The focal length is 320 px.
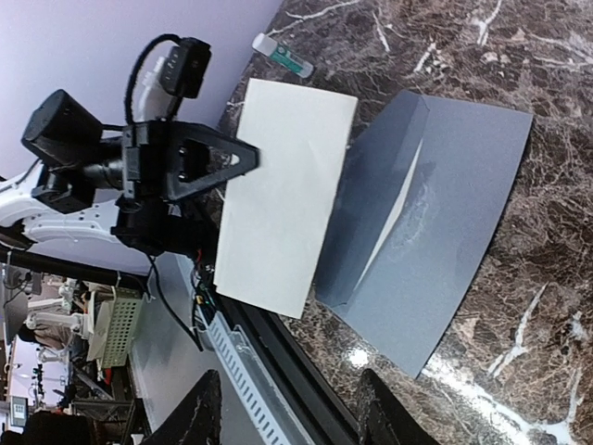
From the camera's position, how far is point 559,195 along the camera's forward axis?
0.158 m

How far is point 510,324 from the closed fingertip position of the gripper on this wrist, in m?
0.166

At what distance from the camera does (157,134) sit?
233 millimetres

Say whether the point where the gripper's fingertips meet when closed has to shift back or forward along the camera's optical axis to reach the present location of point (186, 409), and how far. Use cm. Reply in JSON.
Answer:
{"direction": "back", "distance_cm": 2.5}

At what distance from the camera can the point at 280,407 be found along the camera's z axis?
1.004 ft

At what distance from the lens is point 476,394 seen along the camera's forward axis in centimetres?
17.1

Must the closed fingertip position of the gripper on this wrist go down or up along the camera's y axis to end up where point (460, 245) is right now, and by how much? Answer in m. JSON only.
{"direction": "up", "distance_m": 0.036}

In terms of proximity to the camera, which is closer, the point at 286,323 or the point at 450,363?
the point at 450,363

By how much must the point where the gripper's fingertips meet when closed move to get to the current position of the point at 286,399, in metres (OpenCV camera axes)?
(-0.001, 0.135, 0.209)

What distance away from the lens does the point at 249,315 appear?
389 mm

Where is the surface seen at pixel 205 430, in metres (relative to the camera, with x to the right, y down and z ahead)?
(-0.022, 0.056, 0.071)

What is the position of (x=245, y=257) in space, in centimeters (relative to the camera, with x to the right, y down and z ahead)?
(-3.6, 2.9, 26.6)

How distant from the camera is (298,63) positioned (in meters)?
0.394

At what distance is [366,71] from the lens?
326 millimetres

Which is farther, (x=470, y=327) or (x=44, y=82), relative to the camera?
(x=44, y=82)

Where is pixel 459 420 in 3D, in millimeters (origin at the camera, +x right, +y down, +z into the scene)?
(122, 140, 173)

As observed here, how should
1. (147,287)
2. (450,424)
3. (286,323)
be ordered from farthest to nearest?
(147,287) > (286,323) > (450,424)

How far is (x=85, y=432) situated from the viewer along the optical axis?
172.9 centimetres

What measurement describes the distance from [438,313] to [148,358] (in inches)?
25.94

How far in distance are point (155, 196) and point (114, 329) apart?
2.159ft

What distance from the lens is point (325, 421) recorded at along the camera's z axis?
10.20 inches

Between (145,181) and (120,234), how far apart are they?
0.214m

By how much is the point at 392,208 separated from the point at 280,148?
10.9 cm

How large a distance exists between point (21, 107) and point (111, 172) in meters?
0.421

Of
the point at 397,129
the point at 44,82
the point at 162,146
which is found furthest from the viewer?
the point at 44,82

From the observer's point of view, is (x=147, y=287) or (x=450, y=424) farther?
(x=147, y=287)

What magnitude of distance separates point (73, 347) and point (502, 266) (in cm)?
361.7
